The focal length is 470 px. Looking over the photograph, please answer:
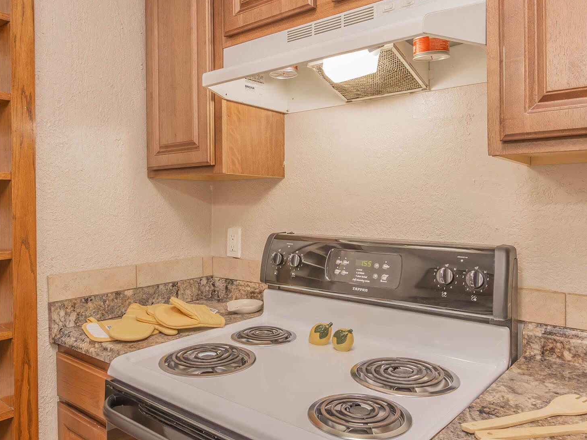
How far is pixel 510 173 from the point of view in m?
1.31

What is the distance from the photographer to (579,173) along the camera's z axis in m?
1.22

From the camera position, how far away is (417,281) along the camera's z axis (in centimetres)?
132

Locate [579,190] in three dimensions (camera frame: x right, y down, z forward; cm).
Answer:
(70, -7, 122)

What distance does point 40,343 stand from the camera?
4.87 feet

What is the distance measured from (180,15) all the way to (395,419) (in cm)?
143

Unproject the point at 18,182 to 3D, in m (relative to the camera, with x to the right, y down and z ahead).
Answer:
(-0.84, -0.12, 1.38)

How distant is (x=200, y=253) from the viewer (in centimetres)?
201

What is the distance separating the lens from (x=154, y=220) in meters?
1.84

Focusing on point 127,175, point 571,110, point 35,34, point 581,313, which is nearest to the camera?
point 571,110

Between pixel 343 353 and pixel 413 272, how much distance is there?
0.30 meters

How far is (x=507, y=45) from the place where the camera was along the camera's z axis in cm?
97

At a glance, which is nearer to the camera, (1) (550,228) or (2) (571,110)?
(2) (571,110)

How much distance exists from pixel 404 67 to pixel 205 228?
1094 mm

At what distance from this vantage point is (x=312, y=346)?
137 centimetres

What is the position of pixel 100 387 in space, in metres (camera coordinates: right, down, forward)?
(-0.56, 0.48, 1.32)

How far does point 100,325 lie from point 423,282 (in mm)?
1030

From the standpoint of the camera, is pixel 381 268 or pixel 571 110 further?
pixel 381 268

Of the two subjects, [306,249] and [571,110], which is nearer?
[571,110]

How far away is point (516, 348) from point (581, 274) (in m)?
0.24

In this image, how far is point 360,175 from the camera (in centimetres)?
160

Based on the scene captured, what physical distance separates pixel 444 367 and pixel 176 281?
3.63 feet

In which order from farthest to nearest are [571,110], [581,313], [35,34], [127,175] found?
[127,175]
[35,34]
[581,313]
[571,110]
